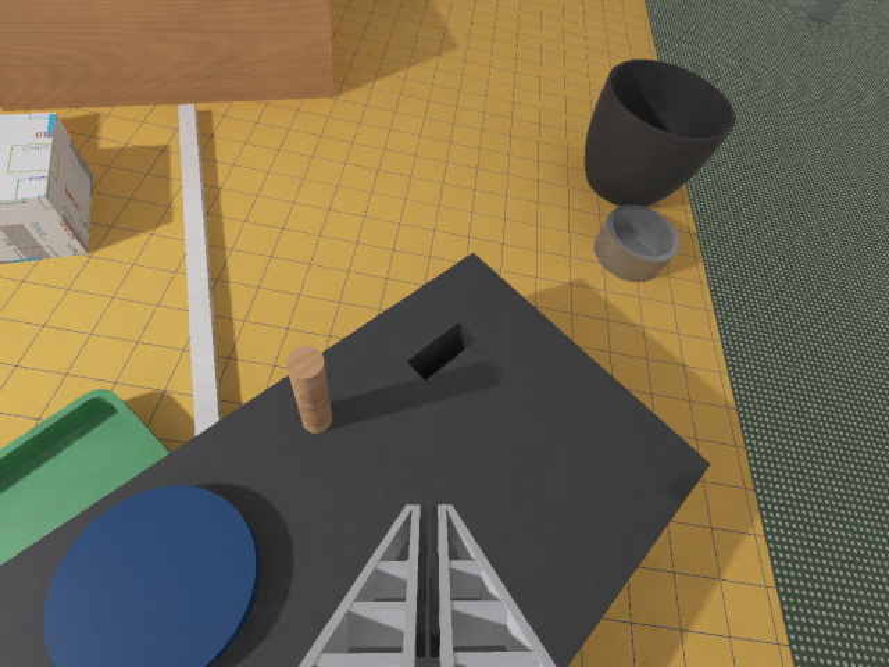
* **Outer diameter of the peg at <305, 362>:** 1.0 centimetres
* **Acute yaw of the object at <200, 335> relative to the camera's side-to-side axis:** 73 degrees
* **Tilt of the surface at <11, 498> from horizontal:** 0 degrees
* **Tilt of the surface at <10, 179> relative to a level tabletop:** 0 degrees
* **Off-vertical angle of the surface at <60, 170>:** 0 degrees
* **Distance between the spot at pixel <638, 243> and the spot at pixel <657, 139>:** 6.3 centimetres
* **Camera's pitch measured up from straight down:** 32 degrees
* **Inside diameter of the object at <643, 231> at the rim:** 3.8 centimetres
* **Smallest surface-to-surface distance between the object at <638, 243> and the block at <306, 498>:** 10.0 centimetres
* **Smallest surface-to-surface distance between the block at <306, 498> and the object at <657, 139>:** 13.8 centimetres
